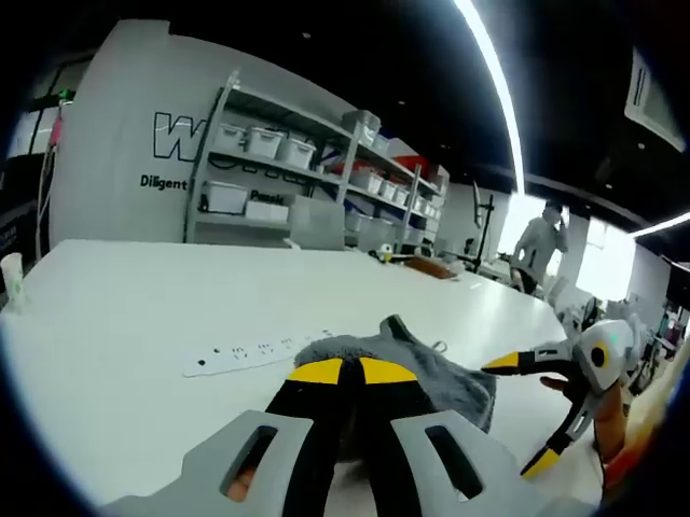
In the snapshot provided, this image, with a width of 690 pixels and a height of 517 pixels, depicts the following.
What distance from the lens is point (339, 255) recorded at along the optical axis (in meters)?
1.11

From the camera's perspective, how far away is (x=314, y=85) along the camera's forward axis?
7.769 feet

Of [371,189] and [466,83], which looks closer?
[466,83]

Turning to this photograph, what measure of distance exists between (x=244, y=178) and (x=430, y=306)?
7.766 ft

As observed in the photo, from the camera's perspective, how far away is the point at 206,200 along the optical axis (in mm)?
1753

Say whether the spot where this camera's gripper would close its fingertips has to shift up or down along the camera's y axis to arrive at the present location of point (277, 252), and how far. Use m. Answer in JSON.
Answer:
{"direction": "up", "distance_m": 0.072}

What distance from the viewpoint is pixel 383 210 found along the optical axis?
400.8cm

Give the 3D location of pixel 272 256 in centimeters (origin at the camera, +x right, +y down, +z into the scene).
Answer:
(-28.3, -0.4, 80.2)

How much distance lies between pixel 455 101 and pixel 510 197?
11.605 feet

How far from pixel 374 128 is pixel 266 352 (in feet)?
9.76

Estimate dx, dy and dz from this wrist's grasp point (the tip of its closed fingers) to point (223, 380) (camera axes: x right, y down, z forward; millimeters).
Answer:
(-150, 98, 92)

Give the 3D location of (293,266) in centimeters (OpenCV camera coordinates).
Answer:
(-18.6, 2.9, 74.6)

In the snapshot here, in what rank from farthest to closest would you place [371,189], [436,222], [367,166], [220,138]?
[436,222] > [367,166] > [371,189] > [220,138]

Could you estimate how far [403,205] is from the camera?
11.501 ft

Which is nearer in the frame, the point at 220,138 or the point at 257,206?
the point at 220,138

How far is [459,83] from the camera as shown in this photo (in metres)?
1.85

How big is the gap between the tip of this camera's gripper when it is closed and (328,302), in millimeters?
420

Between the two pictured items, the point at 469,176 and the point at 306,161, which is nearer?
the point at 306,161

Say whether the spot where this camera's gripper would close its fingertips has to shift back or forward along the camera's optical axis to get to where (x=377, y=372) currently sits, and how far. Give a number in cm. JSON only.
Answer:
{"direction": "back", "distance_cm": 3.3}

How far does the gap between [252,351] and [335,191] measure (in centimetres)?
297.8

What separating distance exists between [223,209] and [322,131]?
142.3 cm

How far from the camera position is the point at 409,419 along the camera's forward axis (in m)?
0.06

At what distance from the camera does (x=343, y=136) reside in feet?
7.69

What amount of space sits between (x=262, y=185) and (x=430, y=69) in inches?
94.11

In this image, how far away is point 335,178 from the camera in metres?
2.34

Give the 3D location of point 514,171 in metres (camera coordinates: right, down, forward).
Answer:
(3.520, -1.837, 3.673)

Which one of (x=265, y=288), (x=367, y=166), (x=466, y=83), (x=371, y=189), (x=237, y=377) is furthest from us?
(x=367, y=166)
